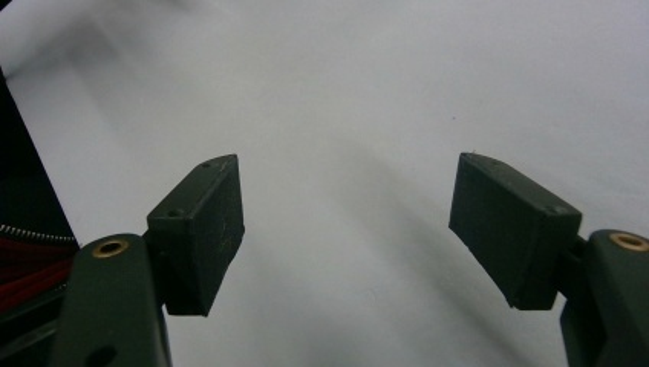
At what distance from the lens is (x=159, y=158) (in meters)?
0.21

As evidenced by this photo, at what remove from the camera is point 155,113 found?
0.23m

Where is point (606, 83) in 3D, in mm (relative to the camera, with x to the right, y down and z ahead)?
(119, -42, 139)

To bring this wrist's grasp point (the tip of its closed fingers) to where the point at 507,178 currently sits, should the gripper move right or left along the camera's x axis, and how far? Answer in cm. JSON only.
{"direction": "right", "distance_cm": 3.8}

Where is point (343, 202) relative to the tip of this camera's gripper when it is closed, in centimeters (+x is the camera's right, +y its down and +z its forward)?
(0.0, 0.3, 4.4)

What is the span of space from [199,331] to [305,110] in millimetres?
124

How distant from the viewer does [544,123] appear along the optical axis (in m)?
0.14

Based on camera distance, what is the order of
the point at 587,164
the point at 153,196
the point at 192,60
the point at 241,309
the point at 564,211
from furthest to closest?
the point at 192,60 > the point at 153,196 > the point at 241,309 > the point at 587,164 > the point at 564,211

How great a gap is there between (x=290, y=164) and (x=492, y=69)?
110mm

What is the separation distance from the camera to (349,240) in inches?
5.80

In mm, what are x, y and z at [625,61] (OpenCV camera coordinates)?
(127, -51, 140)

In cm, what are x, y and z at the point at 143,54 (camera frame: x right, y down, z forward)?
(-14.7, -10.5, 26.8)

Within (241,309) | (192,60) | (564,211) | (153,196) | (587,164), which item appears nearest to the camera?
(564,211)

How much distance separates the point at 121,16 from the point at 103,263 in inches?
13.08

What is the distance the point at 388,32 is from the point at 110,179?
0.648ft

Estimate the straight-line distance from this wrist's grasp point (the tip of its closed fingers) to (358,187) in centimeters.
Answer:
4.5

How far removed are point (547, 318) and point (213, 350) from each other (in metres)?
0.13

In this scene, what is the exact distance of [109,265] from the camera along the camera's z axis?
64mm

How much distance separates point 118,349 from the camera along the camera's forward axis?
0.156ft

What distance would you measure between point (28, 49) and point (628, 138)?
0.49 metres

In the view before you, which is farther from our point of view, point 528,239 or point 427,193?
point 427,193

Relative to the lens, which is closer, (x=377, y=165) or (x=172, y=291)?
(x=172, y=291)

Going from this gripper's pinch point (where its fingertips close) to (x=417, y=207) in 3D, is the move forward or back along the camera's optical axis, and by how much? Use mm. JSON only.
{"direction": "forward", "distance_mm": 31}

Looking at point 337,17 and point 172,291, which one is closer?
point 172,291

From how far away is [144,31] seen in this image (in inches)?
11.14

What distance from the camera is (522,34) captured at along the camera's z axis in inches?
6.38

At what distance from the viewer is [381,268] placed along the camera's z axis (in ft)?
0.45
